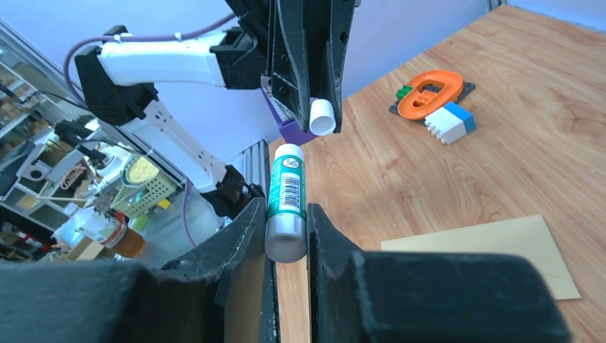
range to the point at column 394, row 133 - 654 mm
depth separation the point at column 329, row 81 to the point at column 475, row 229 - 185 mm
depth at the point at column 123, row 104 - 467 mm
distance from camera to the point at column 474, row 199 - 465 mm
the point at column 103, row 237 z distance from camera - 821 mm
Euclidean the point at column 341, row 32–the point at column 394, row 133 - 436 mm
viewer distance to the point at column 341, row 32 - 254 mm
